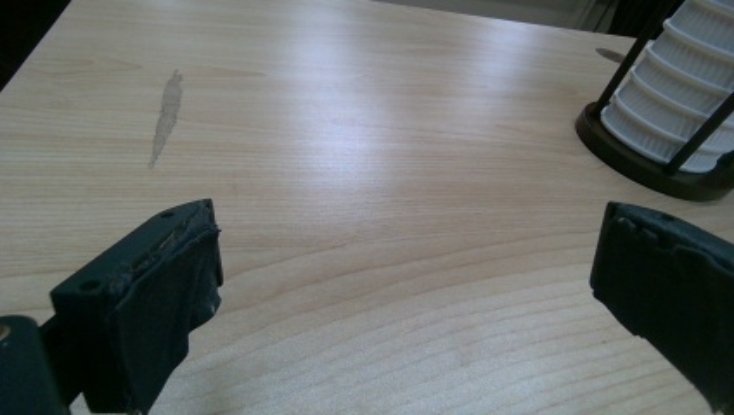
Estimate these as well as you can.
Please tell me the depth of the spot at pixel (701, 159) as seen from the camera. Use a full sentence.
The camera sees the spot at pixel (701, 159) at a depth of 0.235 metres.
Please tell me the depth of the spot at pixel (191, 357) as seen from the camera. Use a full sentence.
The camera sees the spot at pixel (191, 357) at a depth of 0.113 metres.
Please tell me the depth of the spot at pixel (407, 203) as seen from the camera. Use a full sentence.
The camera sees the spot at pixel (407, 203) at a depth of 0.184 metres.
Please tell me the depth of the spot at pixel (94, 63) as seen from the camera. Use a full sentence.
The camera sees the spot at pixel (94, 63) at a depth of 0.219 metres.
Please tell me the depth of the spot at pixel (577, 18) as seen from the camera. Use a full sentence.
The camera sees the spot at pixel (577, 18) at a depth of 1.666 metres.
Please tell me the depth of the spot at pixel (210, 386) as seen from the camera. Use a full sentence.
The camera sees the spot at pixel (210, 386) at a depth of 0.109 metres.
